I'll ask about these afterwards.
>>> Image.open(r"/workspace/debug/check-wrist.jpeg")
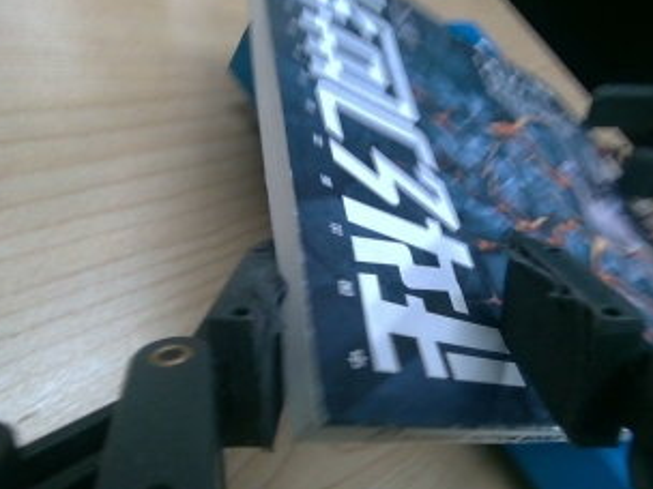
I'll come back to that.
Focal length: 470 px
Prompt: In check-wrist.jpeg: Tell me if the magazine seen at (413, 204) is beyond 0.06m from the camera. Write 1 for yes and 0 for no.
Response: 1

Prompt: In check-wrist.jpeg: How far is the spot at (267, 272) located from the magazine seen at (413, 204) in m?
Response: 0.057

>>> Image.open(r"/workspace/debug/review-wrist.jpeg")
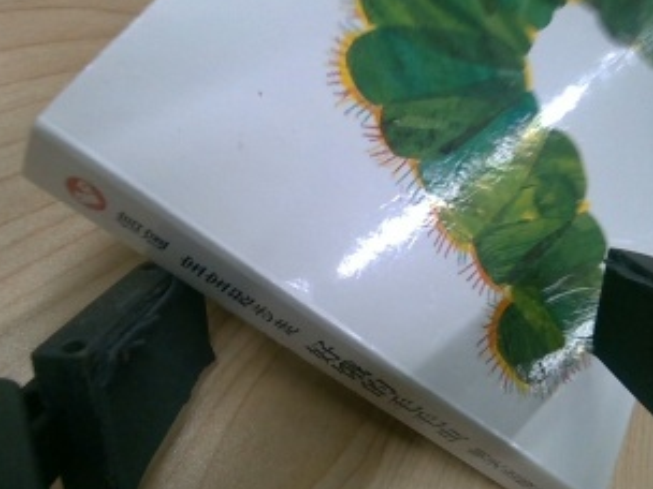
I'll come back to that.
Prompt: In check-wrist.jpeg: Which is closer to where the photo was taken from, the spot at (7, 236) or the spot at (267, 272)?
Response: spot at (267, 272)

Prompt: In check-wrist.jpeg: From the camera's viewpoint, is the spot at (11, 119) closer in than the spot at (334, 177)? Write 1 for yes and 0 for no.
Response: 0

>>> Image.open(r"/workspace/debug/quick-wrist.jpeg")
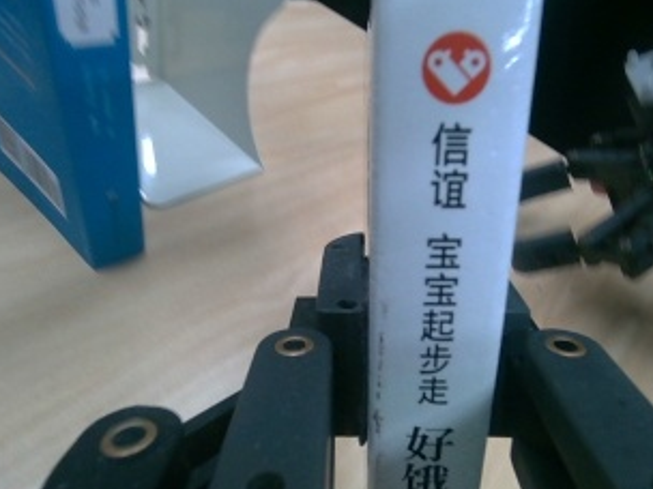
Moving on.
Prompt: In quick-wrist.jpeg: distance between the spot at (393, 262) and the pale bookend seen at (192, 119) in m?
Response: 0.324

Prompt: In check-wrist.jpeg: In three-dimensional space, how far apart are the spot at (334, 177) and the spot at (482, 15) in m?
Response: 0.432

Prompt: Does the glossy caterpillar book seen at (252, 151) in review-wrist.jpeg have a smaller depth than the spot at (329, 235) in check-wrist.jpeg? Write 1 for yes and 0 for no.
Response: 1

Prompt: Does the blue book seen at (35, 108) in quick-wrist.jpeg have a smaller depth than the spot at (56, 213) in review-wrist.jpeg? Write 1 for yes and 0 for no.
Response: 0

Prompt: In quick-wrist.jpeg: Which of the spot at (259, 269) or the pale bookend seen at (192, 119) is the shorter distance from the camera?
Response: spot at (259, 269)

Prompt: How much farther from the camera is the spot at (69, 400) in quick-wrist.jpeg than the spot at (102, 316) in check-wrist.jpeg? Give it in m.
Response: 0.074

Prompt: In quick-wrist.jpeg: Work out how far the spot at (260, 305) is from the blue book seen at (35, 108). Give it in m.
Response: 0.136

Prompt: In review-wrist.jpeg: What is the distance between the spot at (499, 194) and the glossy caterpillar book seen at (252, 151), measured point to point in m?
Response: 0.052

